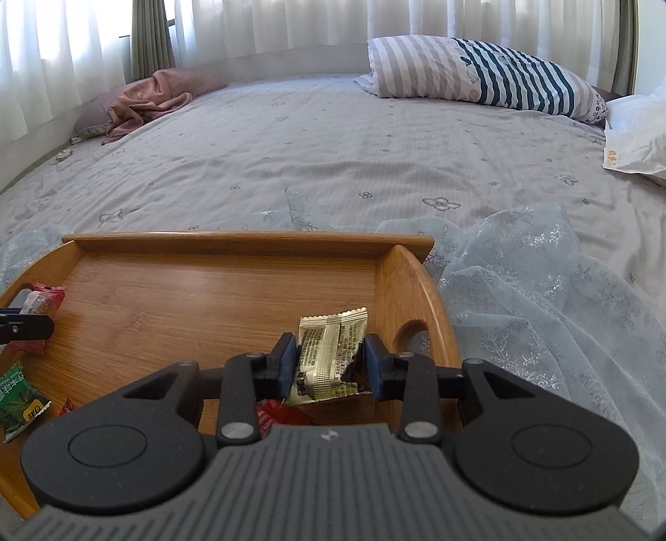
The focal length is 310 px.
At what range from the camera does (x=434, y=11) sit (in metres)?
0.935

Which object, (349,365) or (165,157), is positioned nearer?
(349,365)

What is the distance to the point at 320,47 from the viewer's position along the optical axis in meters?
1.137

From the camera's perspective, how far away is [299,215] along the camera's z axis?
0.245 meters

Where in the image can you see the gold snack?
[330, 354]

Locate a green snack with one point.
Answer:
(18, 397)

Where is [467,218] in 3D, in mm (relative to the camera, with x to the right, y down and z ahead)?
(128, -49, 277)

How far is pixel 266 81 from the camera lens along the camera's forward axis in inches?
45.57

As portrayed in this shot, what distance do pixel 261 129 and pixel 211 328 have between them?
1.597 ft

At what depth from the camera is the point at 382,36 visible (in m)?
1.060

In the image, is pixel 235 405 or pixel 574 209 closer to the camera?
pixel 235 405

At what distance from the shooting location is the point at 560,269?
0.189 m

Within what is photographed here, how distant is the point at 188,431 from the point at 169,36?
1716mm

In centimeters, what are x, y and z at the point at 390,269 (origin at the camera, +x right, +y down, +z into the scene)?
(3.8, 0.0, 20.9)

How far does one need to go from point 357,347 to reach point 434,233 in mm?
134

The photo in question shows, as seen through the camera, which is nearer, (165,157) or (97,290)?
(97,290)

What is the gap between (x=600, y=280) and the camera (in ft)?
0.545

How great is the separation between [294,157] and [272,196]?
113 millimetres

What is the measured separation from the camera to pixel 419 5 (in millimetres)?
921
